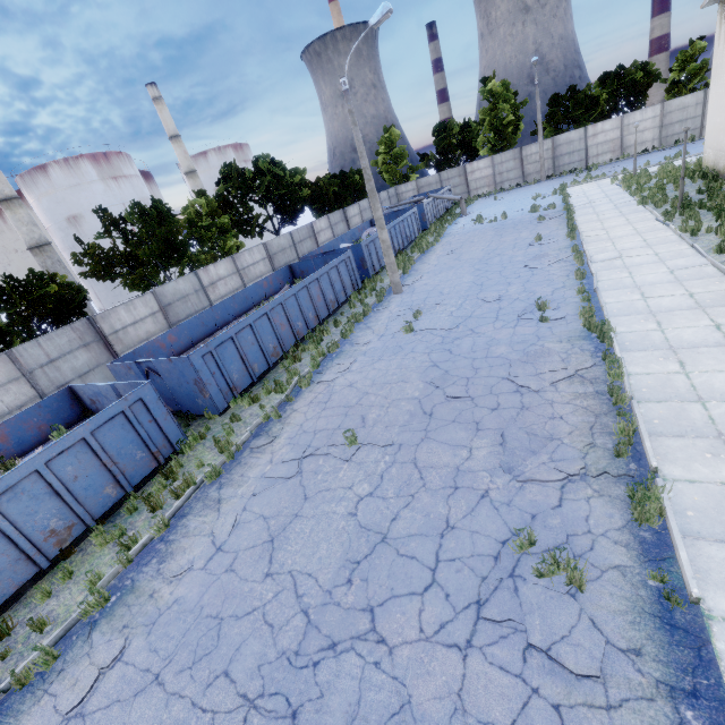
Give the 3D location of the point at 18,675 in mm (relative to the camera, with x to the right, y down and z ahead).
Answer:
(-5428, 4945, 5723)

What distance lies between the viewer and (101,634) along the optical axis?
19.7 feet

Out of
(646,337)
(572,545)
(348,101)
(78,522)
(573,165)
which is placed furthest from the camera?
(573,165)

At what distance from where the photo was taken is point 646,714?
3508 millimetres

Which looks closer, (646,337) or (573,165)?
(646,337)

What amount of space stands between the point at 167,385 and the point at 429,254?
1766cm

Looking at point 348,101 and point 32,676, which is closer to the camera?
point 32,676

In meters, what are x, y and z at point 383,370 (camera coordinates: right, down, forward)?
(0.65, 0.26, 11.27)

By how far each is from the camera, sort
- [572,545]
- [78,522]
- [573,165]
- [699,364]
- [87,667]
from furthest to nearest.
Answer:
[573,165] > [78,522] > [699,364] > [87,667] > [572,545]

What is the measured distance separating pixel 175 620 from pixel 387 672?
12.0ft

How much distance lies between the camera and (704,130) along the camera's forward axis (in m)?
32.2

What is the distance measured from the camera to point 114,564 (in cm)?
734

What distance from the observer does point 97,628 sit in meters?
6.15

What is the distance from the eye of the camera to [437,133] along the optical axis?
43906mm

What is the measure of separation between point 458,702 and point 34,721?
19.4 ft

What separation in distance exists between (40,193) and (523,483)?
57.7 meters

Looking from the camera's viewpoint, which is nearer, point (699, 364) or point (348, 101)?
point (699, 364)

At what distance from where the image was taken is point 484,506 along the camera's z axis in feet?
19.8

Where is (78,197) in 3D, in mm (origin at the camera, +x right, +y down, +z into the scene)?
(-33098, -19225, 42281)

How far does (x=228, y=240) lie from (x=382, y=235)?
50.1 ft

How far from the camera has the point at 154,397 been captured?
972 centimetres

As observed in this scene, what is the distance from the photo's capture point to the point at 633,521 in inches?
201

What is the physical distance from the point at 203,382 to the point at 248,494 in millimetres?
4474
